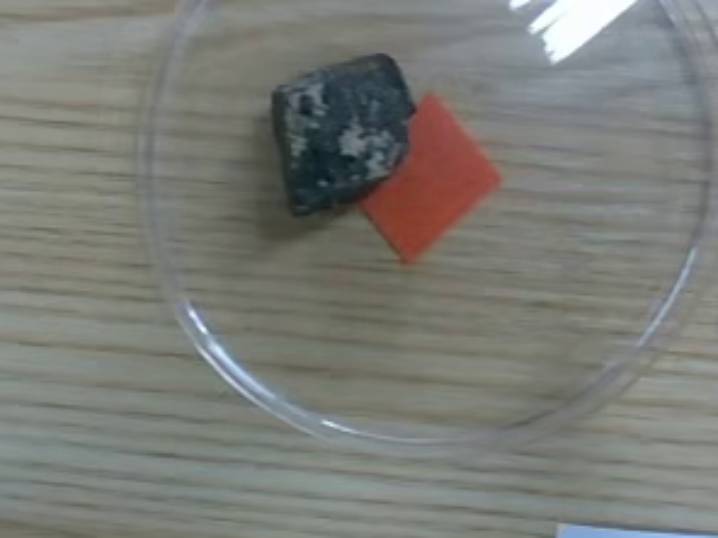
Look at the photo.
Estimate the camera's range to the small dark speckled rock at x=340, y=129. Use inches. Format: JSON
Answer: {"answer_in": 5.4}
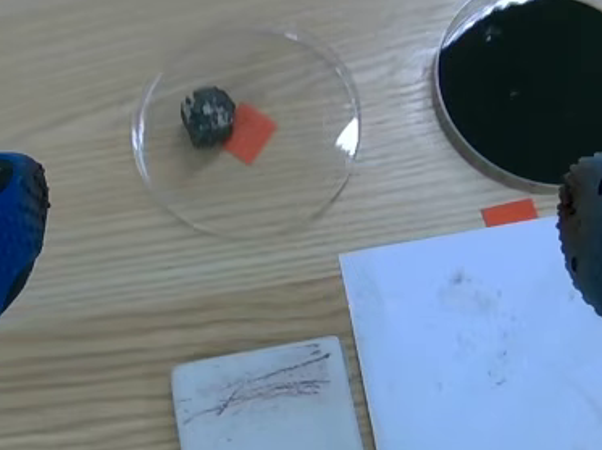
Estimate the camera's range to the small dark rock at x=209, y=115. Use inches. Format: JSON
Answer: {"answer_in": 9.3}
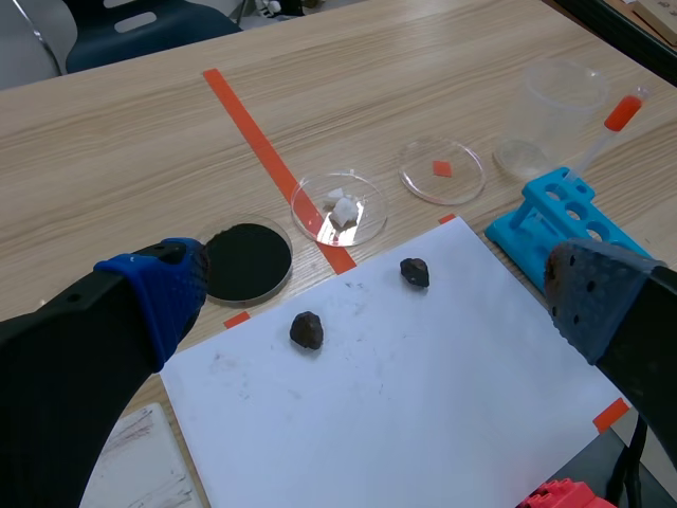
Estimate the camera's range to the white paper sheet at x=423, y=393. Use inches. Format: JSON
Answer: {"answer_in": 12.3}
